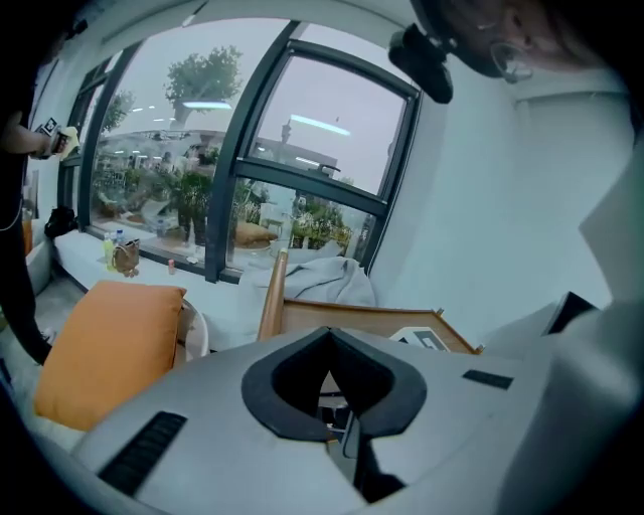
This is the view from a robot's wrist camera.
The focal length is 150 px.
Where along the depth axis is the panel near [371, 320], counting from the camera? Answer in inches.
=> 17.4 inches
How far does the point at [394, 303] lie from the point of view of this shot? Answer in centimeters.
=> 73.2 centimeters
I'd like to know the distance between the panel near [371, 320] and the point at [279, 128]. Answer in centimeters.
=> 97.2 centimeters
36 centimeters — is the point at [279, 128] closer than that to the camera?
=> no
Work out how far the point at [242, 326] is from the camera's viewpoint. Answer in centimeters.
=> 59.9 centimeters
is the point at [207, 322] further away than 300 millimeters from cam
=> yes
